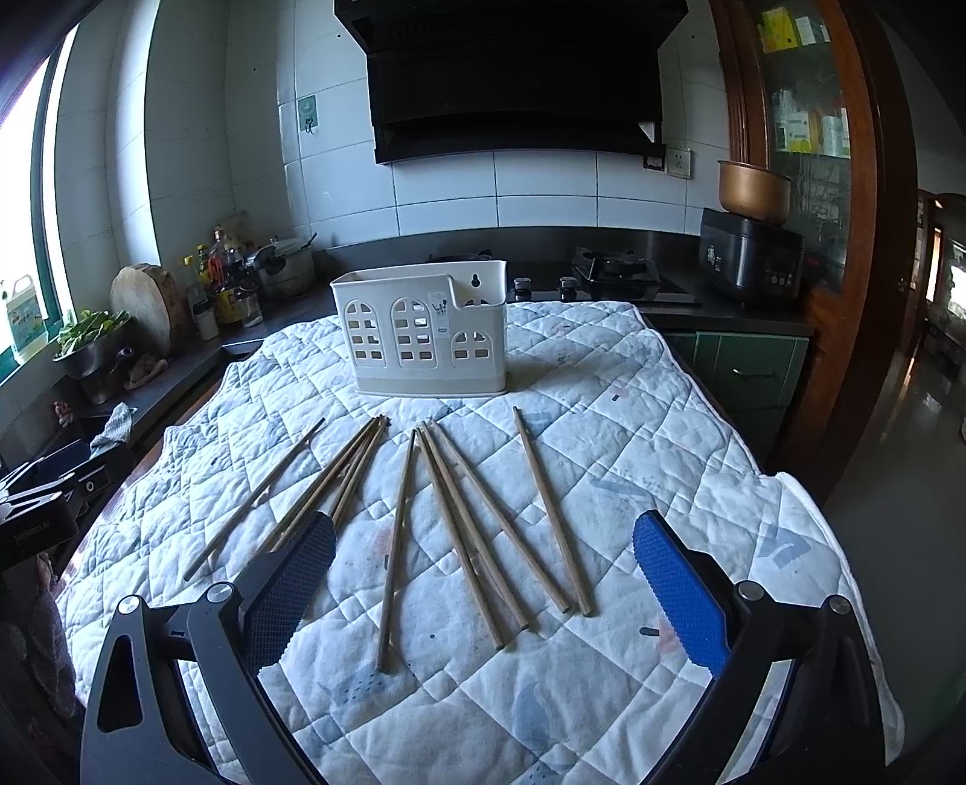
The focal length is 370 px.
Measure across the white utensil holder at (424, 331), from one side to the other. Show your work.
Actual span ≈ 15.5 cm
Edges: (418, 264), (423, 396)
Span in pixels = sqrt((423 - 418)^2 + (396 - 264)^2) = 132 px
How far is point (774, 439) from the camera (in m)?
0.86
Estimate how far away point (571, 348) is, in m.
0.51
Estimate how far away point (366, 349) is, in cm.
41.3
